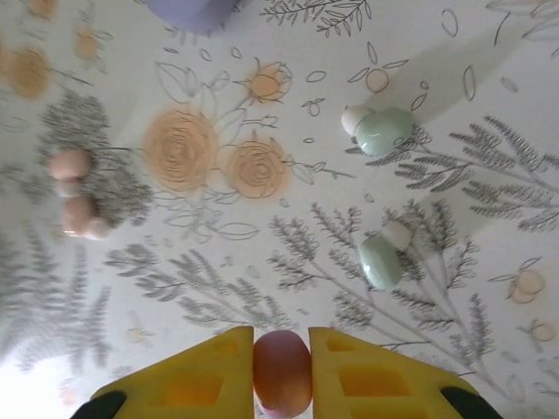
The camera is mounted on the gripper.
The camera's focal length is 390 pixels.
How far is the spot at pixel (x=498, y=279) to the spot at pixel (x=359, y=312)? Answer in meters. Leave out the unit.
0.058
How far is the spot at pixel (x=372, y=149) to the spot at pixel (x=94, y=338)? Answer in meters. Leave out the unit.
0.185
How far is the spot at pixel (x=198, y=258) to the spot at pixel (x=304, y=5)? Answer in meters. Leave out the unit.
0.127
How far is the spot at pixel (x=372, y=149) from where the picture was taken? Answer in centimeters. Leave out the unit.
15.3
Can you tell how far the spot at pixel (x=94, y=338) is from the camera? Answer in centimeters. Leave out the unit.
22.1
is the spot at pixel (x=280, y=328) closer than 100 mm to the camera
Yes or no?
No.
